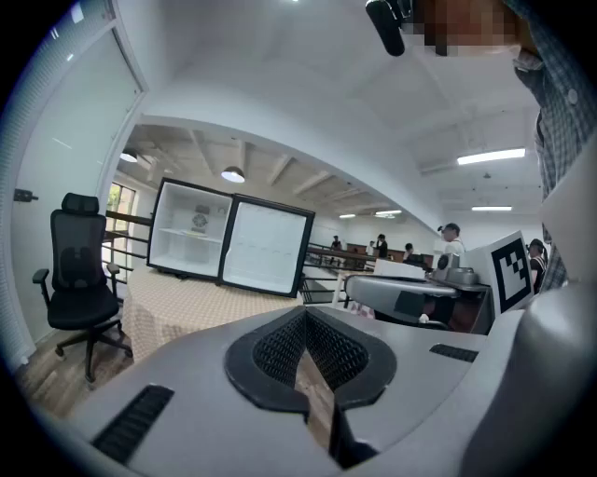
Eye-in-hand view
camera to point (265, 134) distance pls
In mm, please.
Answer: The camera is 1419 mm from point (265, 134).
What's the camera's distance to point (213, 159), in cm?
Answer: I'd say 383.9 cm.
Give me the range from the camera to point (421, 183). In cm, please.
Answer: Approximately 292.9 cm.
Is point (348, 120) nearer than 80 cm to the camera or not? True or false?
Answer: false
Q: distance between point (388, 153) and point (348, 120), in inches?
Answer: It comes to 42.9 in.
